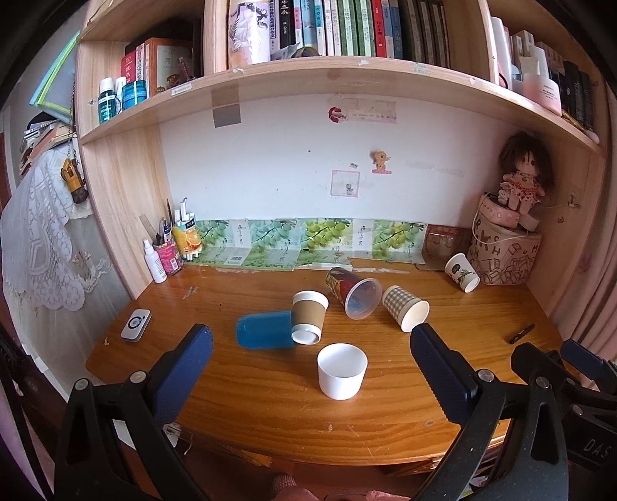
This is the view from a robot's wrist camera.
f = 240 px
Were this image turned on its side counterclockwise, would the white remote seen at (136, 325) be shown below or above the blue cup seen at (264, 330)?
below
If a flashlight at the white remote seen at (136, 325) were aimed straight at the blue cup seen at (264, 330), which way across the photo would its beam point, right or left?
right
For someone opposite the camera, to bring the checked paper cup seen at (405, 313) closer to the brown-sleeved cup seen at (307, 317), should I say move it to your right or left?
right
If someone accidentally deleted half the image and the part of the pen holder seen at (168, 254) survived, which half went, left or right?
right
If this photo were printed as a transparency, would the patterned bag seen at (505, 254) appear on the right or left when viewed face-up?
right
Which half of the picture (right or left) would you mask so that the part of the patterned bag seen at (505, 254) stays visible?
left
